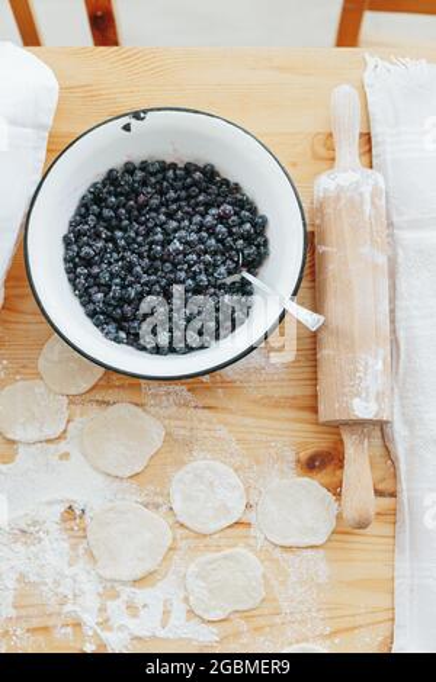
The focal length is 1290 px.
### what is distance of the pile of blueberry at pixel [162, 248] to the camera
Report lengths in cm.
123.0 cm

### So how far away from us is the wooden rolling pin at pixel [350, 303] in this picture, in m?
1.231 m

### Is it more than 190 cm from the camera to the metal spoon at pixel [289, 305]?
no

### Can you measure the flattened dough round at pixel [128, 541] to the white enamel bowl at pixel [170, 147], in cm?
38.5 cm

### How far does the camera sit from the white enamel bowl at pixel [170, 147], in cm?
125.8 cm

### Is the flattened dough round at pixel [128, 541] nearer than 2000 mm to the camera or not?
yes

